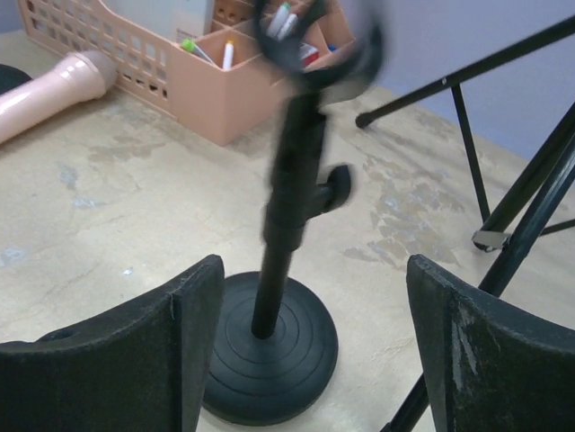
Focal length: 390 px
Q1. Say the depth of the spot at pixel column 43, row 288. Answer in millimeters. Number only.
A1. 295

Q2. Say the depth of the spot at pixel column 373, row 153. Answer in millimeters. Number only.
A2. 479

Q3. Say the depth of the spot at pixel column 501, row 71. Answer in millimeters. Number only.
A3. 525

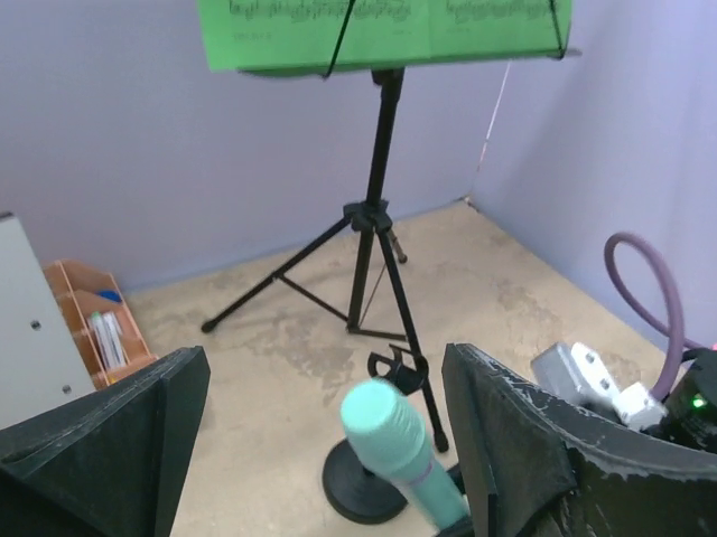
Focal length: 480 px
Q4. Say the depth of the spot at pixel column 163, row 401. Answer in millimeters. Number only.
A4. 112

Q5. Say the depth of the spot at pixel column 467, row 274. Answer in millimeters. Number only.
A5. 943

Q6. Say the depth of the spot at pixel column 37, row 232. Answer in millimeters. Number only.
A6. 683

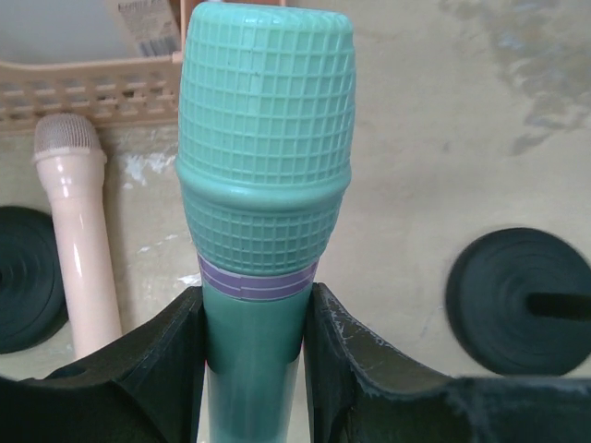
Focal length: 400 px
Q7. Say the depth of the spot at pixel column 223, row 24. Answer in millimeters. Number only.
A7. 75

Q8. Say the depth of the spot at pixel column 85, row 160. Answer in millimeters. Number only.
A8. 274

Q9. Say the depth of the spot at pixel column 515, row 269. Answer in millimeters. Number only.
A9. 293

